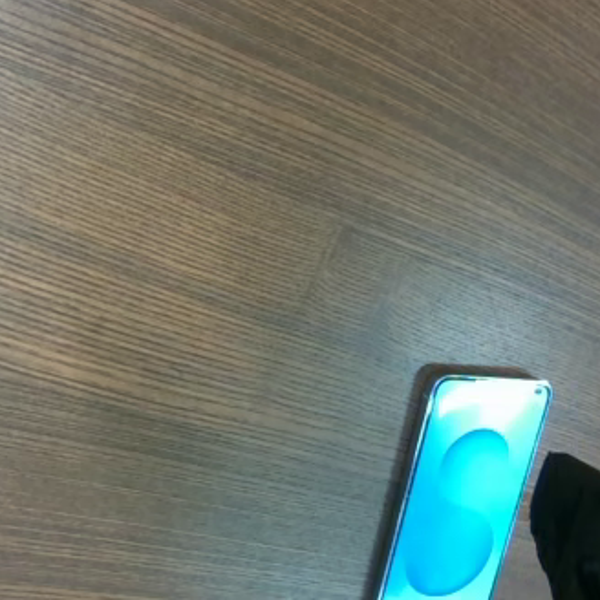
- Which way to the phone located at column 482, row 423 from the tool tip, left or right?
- Right
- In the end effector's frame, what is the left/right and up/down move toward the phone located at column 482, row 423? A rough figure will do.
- Right by 109 mm / down by 120 mm
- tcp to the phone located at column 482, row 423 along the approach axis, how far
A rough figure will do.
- About 155 mm
